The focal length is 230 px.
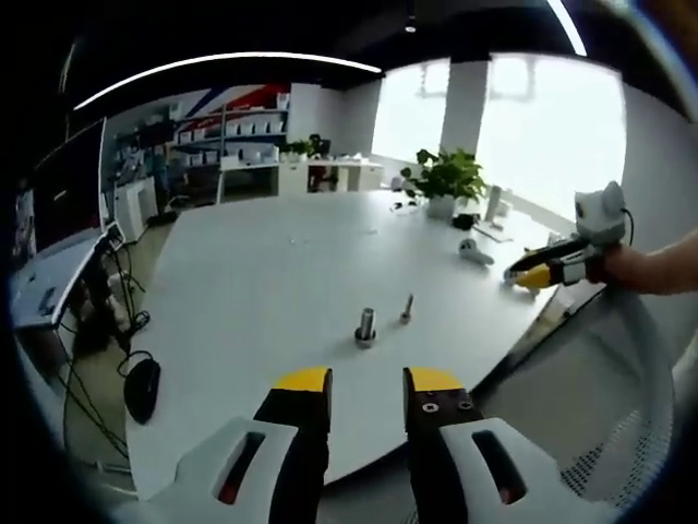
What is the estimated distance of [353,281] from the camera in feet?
1.75

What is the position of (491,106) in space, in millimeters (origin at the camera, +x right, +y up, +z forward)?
(1587, 1990, 2037)

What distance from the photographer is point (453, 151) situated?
2.58 m

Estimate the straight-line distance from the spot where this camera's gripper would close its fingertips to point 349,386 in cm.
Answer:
21.0

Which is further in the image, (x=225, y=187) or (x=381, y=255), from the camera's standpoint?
(x=225, y=187)

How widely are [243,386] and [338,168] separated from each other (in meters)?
3.87

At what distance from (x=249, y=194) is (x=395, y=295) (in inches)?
167.18

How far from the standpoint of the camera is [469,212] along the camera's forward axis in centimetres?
119.6

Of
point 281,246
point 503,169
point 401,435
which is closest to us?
point 401,435

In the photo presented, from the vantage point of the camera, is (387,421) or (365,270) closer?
(387,421)

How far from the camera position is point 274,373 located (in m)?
0.29

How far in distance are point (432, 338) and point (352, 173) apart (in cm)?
346.8

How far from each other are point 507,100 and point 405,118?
2.04 meters

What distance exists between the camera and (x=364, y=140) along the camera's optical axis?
4.44 metres

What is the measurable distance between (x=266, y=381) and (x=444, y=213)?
1033 mm

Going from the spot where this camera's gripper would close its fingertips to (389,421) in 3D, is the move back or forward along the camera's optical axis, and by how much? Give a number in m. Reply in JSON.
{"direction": "forward", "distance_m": 0.128}

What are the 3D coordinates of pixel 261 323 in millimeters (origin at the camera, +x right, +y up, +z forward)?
(-185, -103, 379)

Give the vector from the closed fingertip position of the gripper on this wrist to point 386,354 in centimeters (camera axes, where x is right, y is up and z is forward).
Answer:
(3.9, -9.2, 23.0)

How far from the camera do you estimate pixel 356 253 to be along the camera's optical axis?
0.65 metres

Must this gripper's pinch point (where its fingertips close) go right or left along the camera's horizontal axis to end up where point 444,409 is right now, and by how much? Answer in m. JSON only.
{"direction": "right", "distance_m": 0.034}

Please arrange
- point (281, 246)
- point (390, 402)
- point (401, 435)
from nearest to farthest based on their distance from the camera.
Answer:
point (401, 435) < point (390, 402) < point (281, 246)

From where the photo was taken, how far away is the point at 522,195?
213.9 cm

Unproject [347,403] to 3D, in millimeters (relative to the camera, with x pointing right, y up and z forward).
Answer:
(-22, -184, 272)

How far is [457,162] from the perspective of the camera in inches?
37.48

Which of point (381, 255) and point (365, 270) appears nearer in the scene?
point (365, 270)

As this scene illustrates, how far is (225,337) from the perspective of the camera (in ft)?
1.09

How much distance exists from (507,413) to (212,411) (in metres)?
0.43
